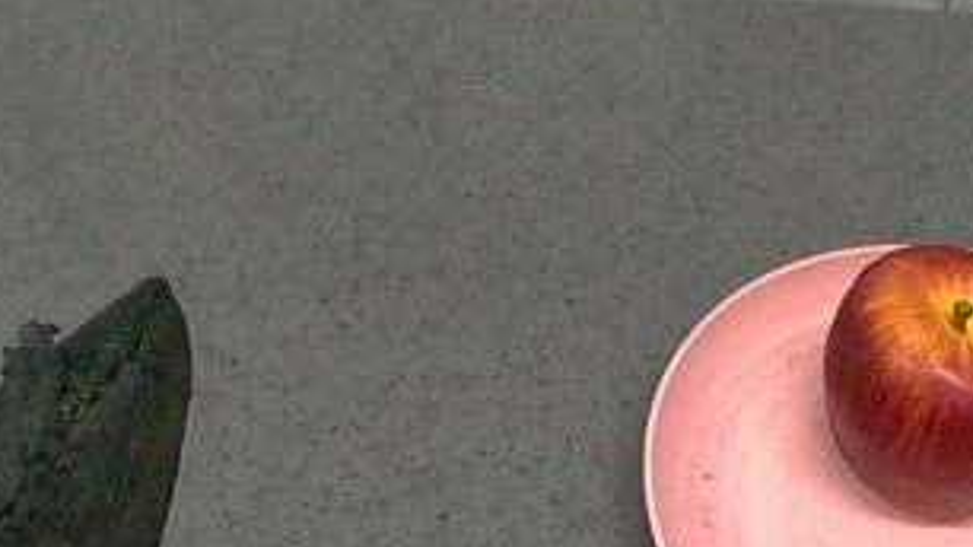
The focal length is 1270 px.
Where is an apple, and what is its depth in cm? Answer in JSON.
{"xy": [945, 357], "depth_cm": 38.4}
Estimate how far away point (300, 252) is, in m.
0.519
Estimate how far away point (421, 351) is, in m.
0.475
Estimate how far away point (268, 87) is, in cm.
61.7
